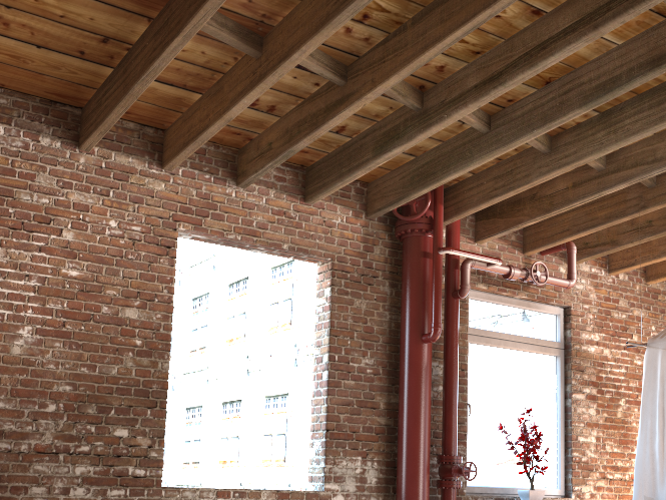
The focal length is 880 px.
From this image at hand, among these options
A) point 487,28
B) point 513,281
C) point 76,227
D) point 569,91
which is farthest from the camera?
point 513,281

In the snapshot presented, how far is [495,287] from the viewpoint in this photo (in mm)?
7892

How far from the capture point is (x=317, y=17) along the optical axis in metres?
4.72

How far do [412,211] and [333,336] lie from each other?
118cm

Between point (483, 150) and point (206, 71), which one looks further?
point (483, 150)

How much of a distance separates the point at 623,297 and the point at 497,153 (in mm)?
3469

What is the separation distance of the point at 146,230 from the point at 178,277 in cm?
3228

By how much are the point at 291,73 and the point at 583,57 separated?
1.77m

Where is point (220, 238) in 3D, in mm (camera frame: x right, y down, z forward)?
(-827, -75, 6577)

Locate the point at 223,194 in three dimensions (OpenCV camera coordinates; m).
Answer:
(-0.80, -0.40, 6.58)

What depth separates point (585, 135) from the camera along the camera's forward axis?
6.17 m

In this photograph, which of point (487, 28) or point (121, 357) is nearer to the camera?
point (487, 28)

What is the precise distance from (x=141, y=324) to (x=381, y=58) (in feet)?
7.79

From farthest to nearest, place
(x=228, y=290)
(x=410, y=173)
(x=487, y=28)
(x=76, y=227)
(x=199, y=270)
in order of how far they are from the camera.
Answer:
1. (x=199, y=270)
2. (x=228, y=290)
3. (x=410, y=173)
4. (x=76, y=227)
5. (x=487, y=28)

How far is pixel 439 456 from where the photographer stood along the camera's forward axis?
6.94 m

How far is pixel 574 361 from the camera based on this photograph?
8258 millimetres

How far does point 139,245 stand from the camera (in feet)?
20.1

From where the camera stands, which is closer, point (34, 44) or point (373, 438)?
point (34, 44)

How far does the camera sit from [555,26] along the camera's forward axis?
491 centimetres

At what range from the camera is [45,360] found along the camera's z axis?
18.5 feet

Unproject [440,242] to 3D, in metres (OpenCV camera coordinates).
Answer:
(0.84, -0.05, 7.00)

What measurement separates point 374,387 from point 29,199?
292cm

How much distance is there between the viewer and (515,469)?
7.71 meters
